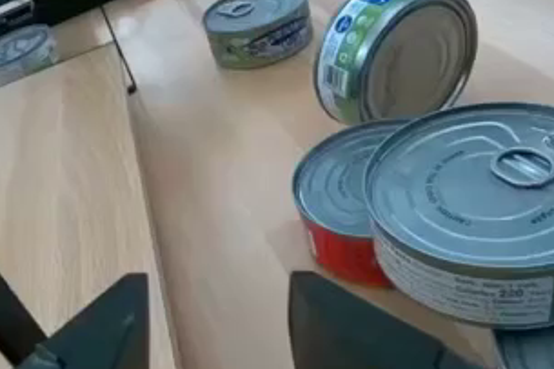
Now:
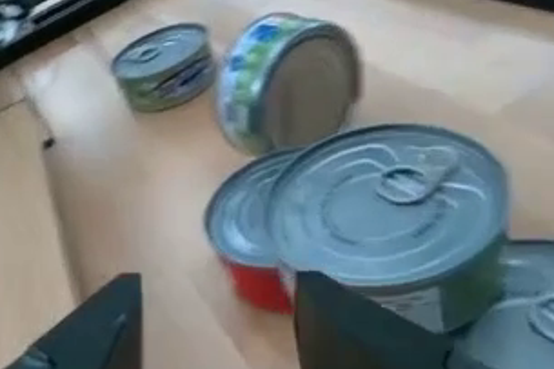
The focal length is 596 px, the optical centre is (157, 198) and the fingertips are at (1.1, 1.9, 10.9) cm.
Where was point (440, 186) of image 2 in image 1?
out of view
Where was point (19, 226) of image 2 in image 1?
[101, 167]
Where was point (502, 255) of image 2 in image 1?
out of view
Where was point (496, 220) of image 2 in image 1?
out of view
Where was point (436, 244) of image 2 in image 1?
out of view
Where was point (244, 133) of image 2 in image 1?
[342, 99]
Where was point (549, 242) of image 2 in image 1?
out of view
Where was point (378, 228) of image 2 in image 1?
[492, 208]
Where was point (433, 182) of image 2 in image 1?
out of view
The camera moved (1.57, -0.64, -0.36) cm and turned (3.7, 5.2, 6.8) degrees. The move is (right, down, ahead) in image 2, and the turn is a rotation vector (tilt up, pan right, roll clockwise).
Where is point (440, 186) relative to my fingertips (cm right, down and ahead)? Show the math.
Match in image 1: out of view, so can't triangulate
Depth ≈ 21.7 cm
Right of the camera = (x − centre x) × depth / focal length = (440 − 157) × 21.7 / 596 = 10.3 cm
Down from the camera = (y − centre y) × depth / focal length = (186 − 198) × 21.7 / 596 = -0.4 cm
From the fingertips = (right, down, depth) − fingertips = (10.3, -0.4, 21.7) − (1.1, 1.9, 10.9) = (9.2, -2.3, 10.8) cm
If I closed now, would that point be between the fingertips? no
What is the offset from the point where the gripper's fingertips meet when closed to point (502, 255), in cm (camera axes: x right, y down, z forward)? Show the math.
Match in image 1: out of view, so can't triangulate
Depth ≈ 20.4 cm
Right of the camera = (x − centre x) × depth / focal length = (502 − 157) × 20.4 / 596 = 11.8 cm
Down from the camera = (y − centre y) × depth / focal length = (255 − 198) × 20.4 / 596 = 2.0 cm
From the fingertips = (right, down, depth) − fingertips = (11.8, 2.0, 20.4) − (1.1, 1.9, 10.9) = (10.7, 0.1, 9.5) cm
If I closed now, would that point be between the fingertips? no
